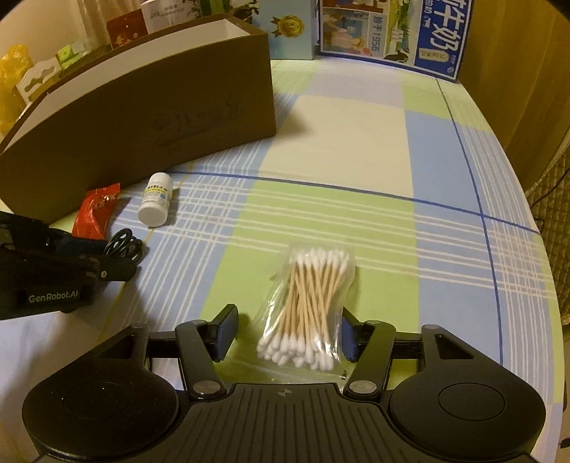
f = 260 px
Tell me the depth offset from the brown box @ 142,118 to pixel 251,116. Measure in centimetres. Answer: 4.5 centimeters
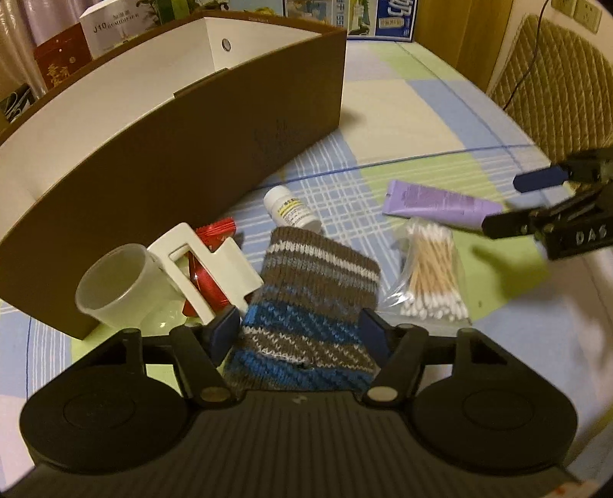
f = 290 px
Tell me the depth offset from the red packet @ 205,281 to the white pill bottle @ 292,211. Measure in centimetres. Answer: 3.0 centimeters
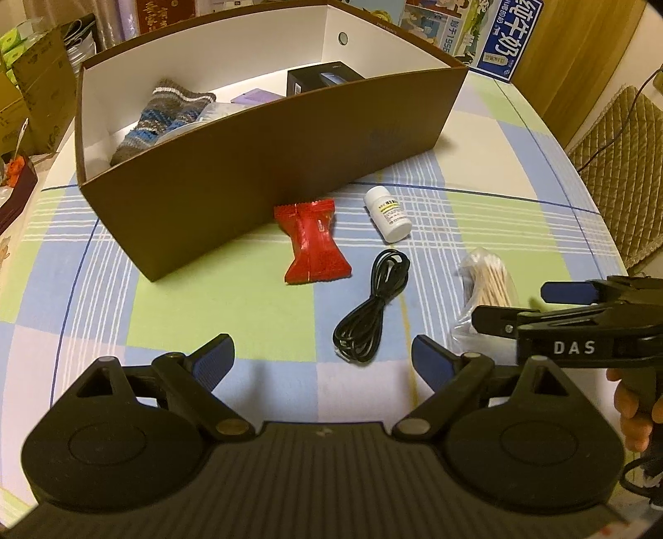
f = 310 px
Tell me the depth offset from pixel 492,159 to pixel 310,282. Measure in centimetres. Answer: -11.0 centimeters
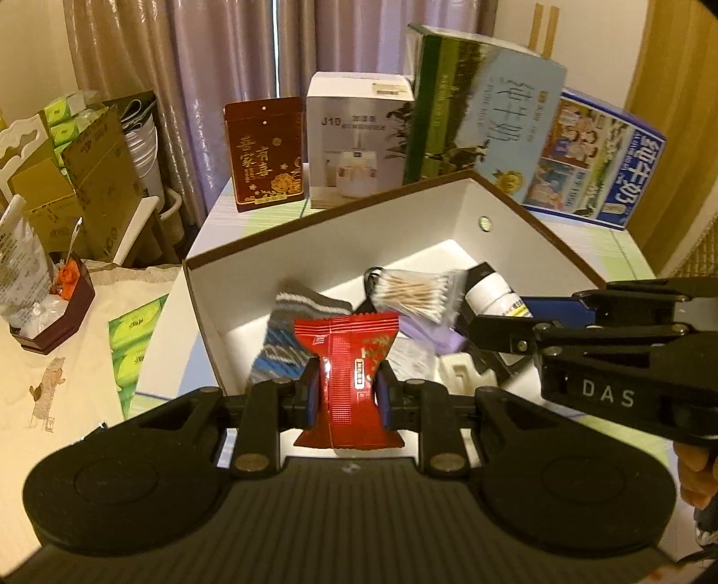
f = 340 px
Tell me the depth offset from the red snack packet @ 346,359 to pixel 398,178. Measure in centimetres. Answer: 31.5 centimeters
